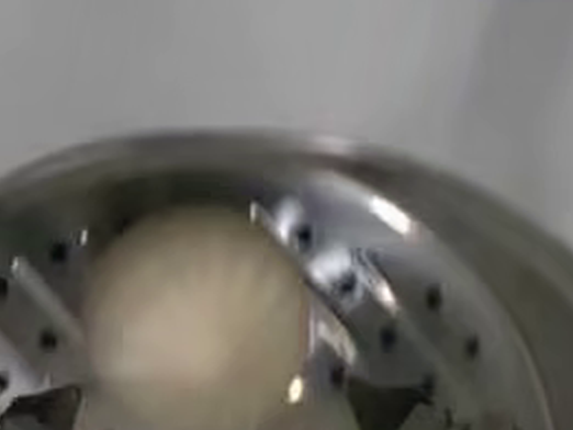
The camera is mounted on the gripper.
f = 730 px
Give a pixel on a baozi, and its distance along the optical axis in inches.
(189,306), 8.8 inches
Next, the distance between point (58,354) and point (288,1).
9.3 inches
